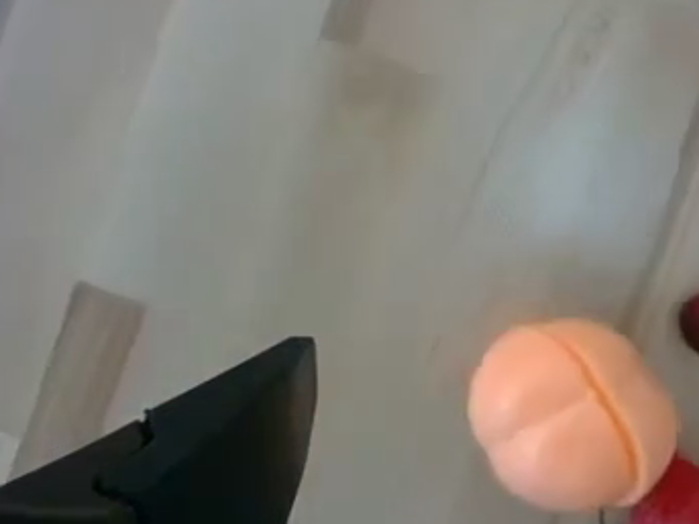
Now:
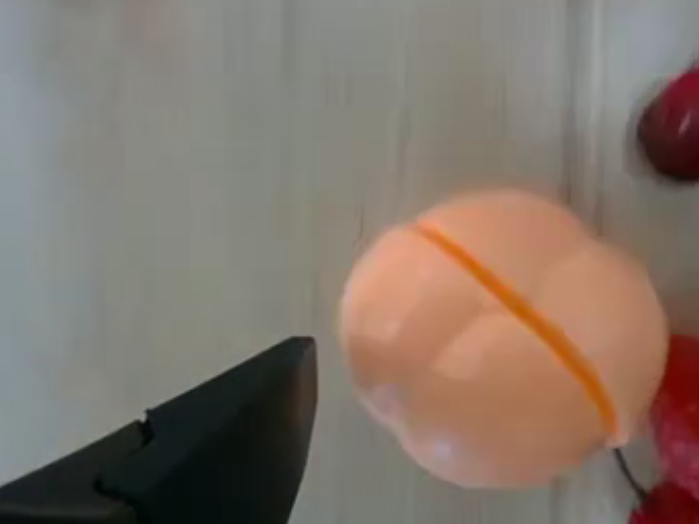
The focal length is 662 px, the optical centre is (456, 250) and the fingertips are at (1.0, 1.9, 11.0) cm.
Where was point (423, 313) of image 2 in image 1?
[538, 390]
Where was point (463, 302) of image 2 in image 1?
[570, 387]
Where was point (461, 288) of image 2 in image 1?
[570, 379]
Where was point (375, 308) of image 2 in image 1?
[504, 376]
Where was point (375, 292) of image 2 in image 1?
[506, 365]
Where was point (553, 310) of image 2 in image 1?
[622, 409]
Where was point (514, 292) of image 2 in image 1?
[602, 391]
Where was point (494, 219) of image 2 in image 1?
[597, 343]
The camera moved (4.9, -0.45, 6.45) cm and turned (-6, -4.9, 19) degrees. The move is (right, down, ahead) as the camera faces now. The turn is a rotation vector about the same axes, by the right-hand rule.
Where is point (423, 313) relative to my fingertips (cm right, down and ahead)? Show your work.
Same point in image 1: (538, 390)
Lens distortion: small
With the camera's turn undone = (538, 390) rotated by (6, 4.9, -19) degrees = (624, 278)
Shift in x = 624 - 423 = 201 px
Pixels from centre = 624 - 456 = 168 px
Depth = (focal length * move right - pixels from centre * move ahead) / shift = (662 * 4.9 - 168 * 6.45) / 201 = (3243.8 - 1083.6) / 201 = 2160.2 / 201 = 10.7 cm
Right of the camera = (x - centre x) * depth / focal length = (423 - 456) * 10.7 / 662 = -0.5 cm
Down from the camera = (y - centre y) * depth / focal length = (313 - 250) * 10.7 / 662 = 1.0 cm
Offset = (right, down, depth) - fingertips = (-0.5, 1.0, 10.7) - (1.0, 1.9, 11.0) = (-1.5, -0.9, -0.3) cm
Between the fingers? yes
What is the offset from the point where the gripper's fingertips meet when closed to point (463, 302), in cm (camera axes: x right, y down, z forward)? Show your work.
Same point in image 1: (570, 387)
Lens distortion: small
With the camera's turn undone = (570, 387) rotated by (6, 4.9, -19) degrees = (654, 265)
Shift in x = 654 - 463 = 191 px
Pixels from centre = 654 - 456 = 198 px
Depth = (focal length * move right - pixels from centre * move ahead) / shift = (662 * 4.9 - 198 * 6.45) / 191 = (3243.8 - 1277.1) / 191 = 1966.7 / 191 = 10.3 cm
Right of the camera = (x - centre x) * depth / focal length = (463 - 456) * 10.3 / 662 = 0.1 cm
Down from the camera = (y - centre y) * depth / focal length = (302 - 250) * 10.3 / 662 = 0.8 cm
Offset = (right, down, depth) - fingertips = (0.1, 0.8, 10.3) - (1.0, 1.9, 11.0) = (-0.9, -1.1, -0.7) cm
Between the fingers? maybe
